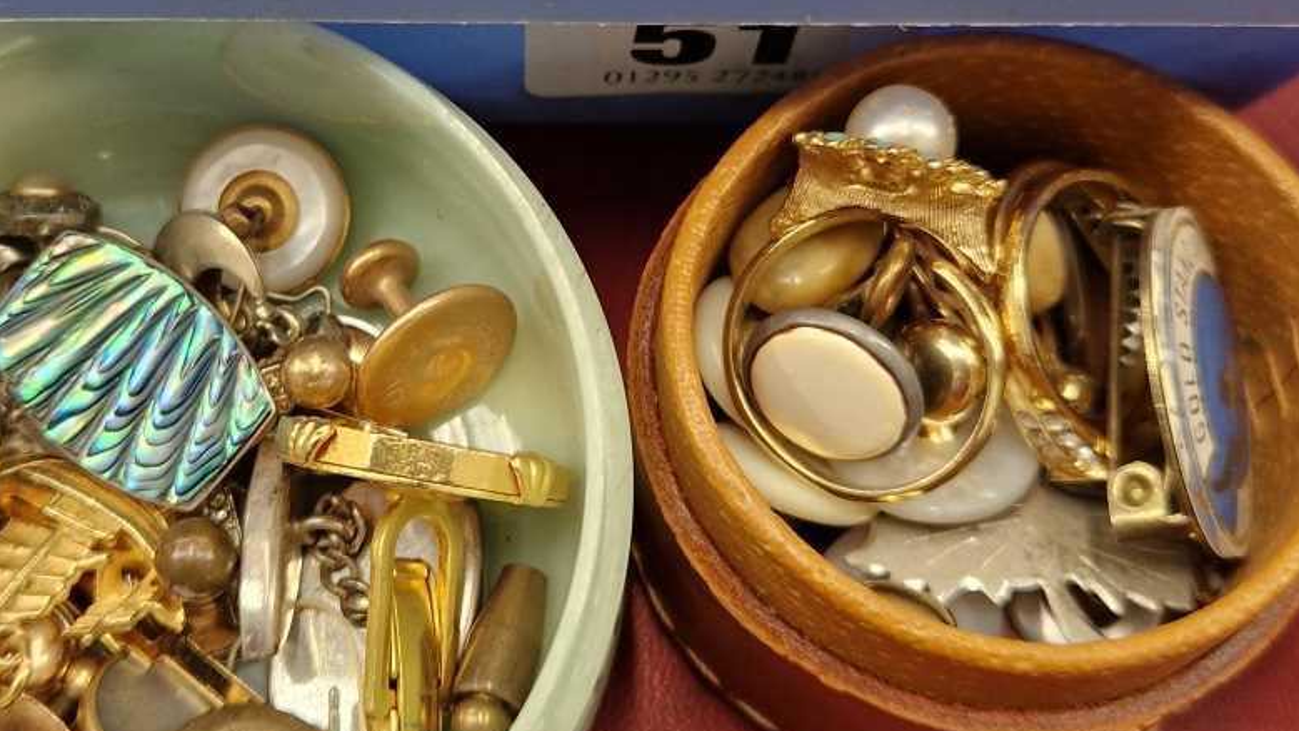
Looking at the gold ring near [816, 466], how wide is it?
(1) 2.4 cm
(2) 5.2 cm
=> (1) 2.4 cm
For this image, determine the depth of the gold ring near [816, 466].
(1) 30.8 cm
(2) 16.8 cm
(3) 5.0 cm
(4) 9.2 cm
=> (2) 16.8 cm
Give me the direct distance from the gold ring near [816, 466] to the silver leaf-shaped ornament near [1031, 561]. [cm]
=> 2.1 cm.
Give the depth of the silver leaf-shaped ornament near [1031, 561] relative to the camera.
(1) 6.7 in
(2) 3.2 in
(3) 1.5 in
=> (1) 6.7 in
